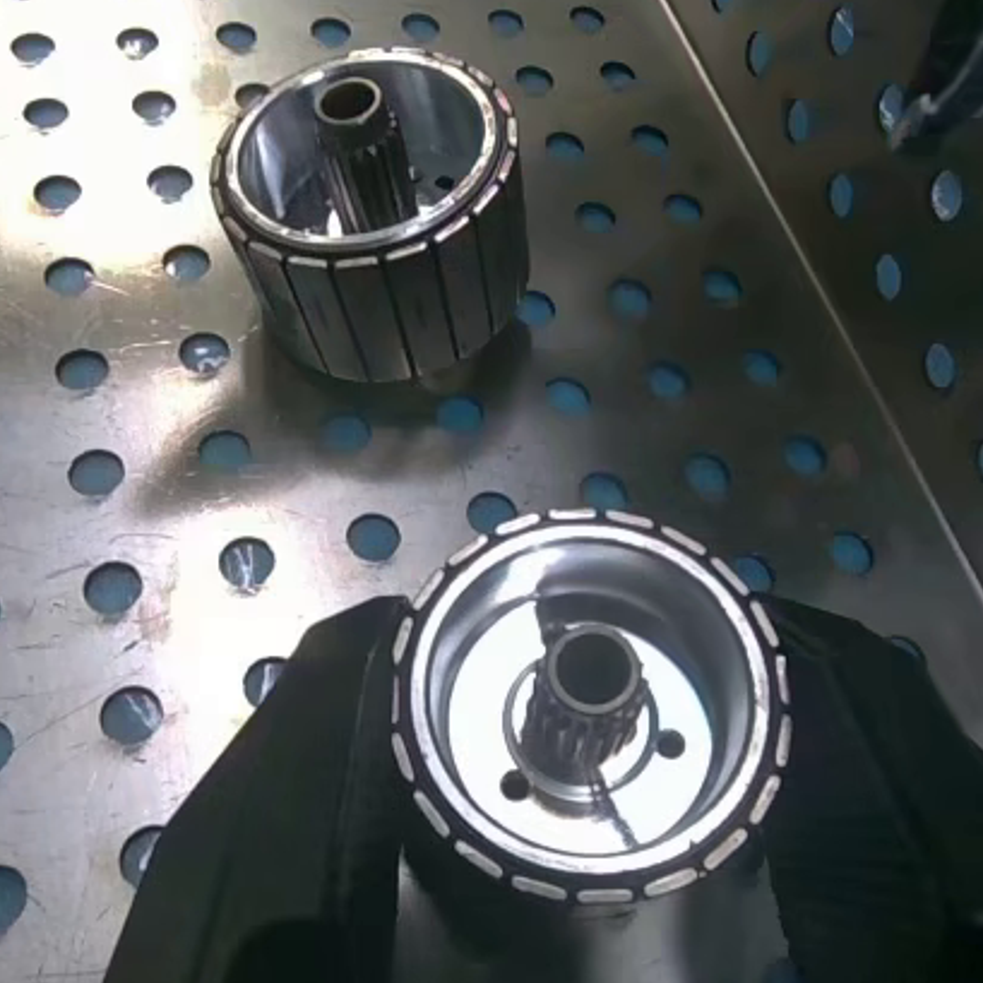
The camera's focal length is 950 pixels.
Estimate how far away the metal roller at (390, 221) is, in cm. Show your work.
Physical span ~ 3.9 cm
Edges: (323, 65), (452, 363)
Span in pixels = sqrt((452 - 323)**2 + (363 - 65)**2) = 325 px
Distance = focal length * physical span / span in pixels = 950 * 3.9 / 325 = 11.4 cm
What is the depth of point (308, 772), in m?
0.079
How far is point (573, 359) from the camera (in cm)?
12.6
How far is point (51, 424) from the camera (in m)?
0.115
